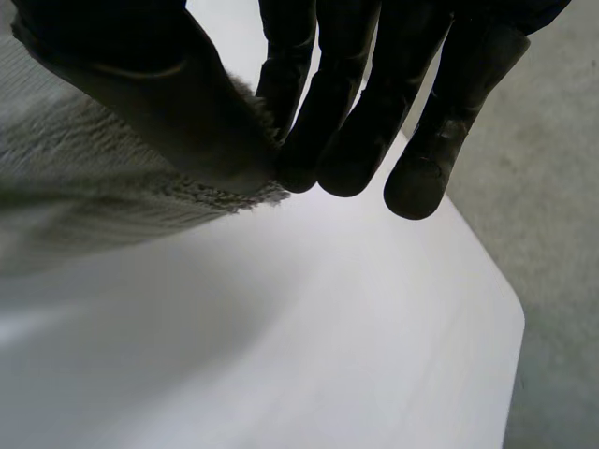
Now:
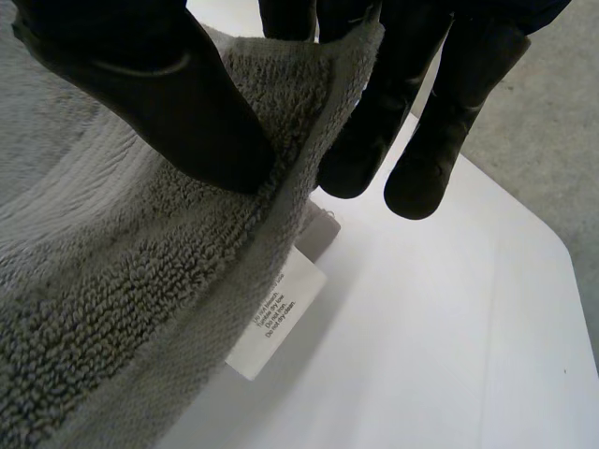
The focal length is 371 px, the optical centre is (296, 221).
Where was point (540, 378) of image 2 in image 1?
[454, 417]
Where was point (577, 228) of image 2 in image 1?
[538, 302]
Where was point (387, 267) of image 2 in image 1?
[361, 305]
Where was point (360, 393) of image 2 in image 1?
[315, 394]
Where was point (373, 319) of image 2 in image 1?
[339, 343]
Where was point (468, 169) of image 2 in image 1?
[459, 229]
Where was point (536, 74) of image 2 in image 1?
[538, 165]
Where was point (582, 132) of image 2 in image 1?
[563, 224]
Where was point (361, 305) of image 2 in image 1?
[333, 331]
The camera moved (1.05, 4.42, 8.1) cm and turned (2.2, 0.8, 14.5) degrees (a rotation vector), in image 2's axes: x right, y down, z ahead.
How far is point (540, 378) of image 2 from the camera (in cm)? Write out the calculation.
Same point in image 1: (454, 417)
Lens distortion: small
Without the rotation = (454, 417) rotated by (-2.2, -0.8, -14.5) degrees = (497, 388)
Parallax in x = 497 - 540 = -43 px
Pixels from centre = 497 - 296 = 201 px
Depth = (focal length × move right - pixels from centre × move ahead) / parallax = (371 × 1.05 - 201 × 8.1) / (-43) = (389.55 - 1628.1) / (-43) = -1238.55 / (-43) = 28.8 cm
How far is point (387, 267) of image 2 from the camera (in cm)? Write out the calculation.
Same point in image 1: (361, 305)
Lens distortion: small
Without the rotation = (361, 305) rotated by (-2.2, -0.8, -14.5) degrees = (377, 301)
Parallax in y = 301 - 267 = 34 px
Pixels from centre = 301 - 221 = 80 px
Depth = (focal length × move down - pixels from centre × move ahead) / parallax = (371 × 4.42 - 80 × 8.1) / 34 = (1639.82 - 648) / 34 = 991.82 / 34 = 29.2 cm
